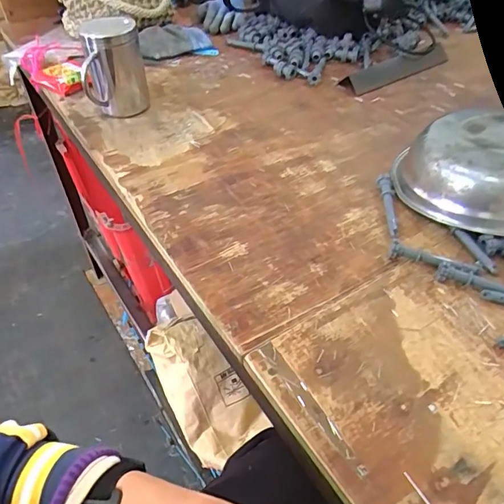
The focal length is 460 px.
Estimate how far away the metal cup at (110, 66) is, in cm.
66.7
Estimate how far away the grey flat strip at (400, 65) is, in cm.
79.0
